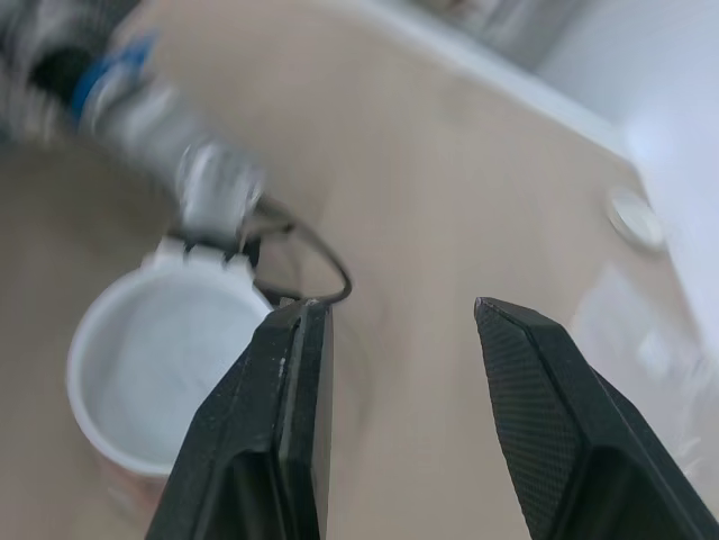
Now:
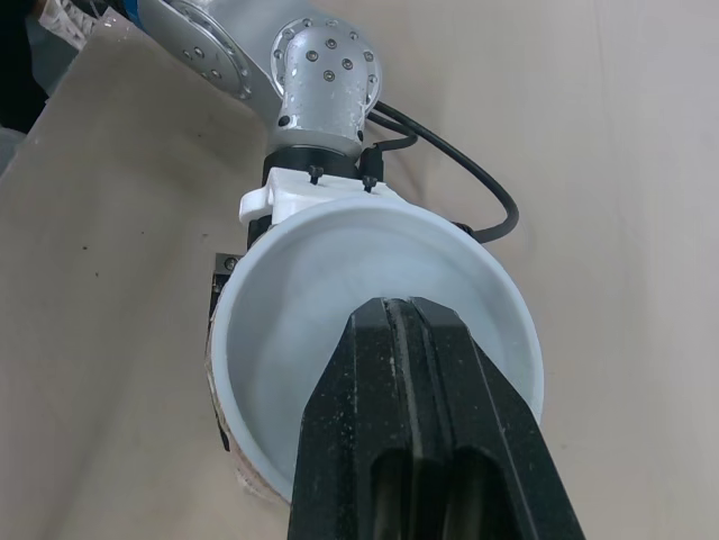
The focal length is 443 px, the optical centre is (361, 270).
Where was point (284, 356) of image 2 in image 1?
[143, 357]
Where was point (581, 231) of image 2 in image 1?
[419, 311]
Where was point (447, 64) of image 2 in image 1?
[325, 181]
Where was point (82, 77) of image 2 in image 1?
[18, 167]
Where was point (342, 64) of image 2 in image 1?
[229, 180]
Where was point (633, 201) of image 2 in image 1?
[462, 291]
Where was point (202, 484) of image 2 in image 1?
[76, 504]
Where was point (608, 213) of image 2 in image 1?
[442, 298]
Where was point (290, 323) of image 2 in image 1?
[150, 339]
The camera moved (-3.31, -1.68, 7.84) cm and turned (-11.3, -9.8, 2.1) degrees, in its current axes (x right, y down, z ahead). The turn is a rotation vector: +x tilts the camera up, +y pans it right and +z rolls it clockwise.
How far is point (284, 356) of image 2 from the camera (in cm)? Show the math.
In image 1: (143, 357)
Lens distortion: small
Without the rotation = (143, 357) rotated by (11.3, 9.8, -2.1) degrees = (235, 272)
Disparity in y = 272 − 356 = -84 px
Pixels from centre = 272 − 270 = 2 px
Depth = (focal length × move down − pixels from centre × move ahead) ÷ disparity = (443 × (-1.68) − 2 × 7.84) ÷ (-84) = (-744.24 − 15.68) ÷ (-84) = -759.92 ÷ (-84) = 9.0 cm
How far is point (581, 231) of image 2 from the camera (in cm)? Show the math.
In image 1: (419, 311)
Lens distortion: small
Without the rotation = (419, 311) rotated by (11.3, 9.8, -2.1) degrees = (499, 219)
Disparity in x = 499 − 581 = -82 px
Pixels from centre = 499 − 361 = 138 px
Depth = (focal length × move right − pixels from centre × move ahead) ÷ disparity = (443 × (-3.31) − 138 × 7.84) ÷ (-82) = (-1466.33 − 1081.92) ÷ (-82) = -2548.25 ÷ (-82) = 31.1 cm
